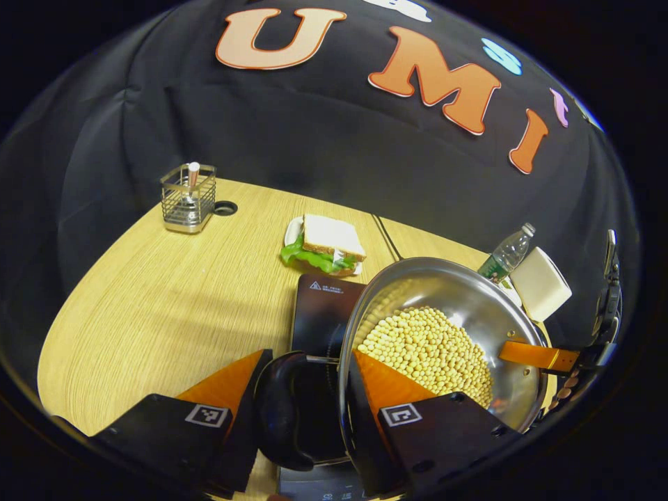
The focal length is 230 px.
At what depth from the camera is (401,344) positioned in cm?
19.3

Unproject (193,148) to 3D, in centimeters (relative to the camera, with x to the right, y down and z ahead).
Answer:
(-36.9, -32.4, 45.8)

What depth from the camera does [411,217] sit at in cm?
64.4

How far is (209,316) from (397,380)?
215 mm

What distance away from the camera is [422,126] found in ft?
1.493

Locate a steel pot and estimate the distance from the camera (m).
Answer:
(454,293), 0.242 m

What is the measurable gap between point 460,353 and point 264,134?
602 mm

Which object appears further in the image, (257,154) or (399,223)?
(399,223)

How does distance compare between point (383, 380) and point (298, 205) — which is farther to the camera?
point (298, 205)

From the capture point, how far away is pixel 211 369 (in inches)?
6.58

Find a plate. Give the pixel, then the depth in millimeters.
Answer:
(292,231), 379 millimeters

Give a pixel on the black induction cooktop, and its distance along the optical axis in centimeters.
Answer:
(321, 305), 21.8 centimeters

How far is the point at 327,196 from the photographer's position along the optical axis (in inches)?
23.15

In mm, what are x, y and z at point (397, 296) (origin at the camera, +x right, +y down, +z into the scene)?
(66, 53, 217)

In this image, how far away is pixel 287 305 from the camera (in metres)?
0.271

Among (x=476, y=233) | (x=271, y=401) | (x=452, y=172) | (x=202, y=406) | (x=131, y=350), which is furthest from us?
(x=476, y=233)

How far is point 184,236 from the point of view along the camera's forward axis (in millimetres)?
297

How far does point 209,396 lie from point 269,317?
184mm

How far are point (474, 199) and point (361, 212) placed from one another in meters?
0.374

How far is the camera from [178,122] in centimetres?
39.2

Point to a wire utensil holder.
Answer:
(188, 198)
